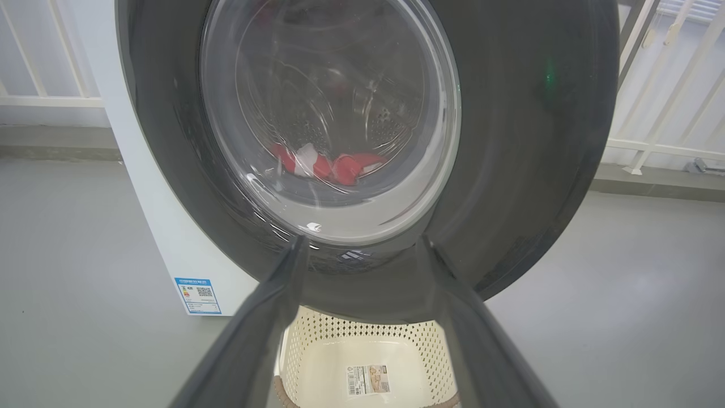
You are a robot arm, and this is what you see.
| the point at (587, 171) / the point at (174, 253) distance (inches) | 22.9 |
| the point at (587, 171) or the point at (174, 253) farther away | point at (174, 253) |
| range to the point at (119, 93) (inches) | 13.3 |
| dist the point at (58, 267) to the point at (600, 123) (inches) | 43.1 |
| the point at (568, 291) distance from viewpoint (inches) | 29.1 |
| the point at (107, 359)/the point at (600, 123) closer to camera | point at (600, 123) |
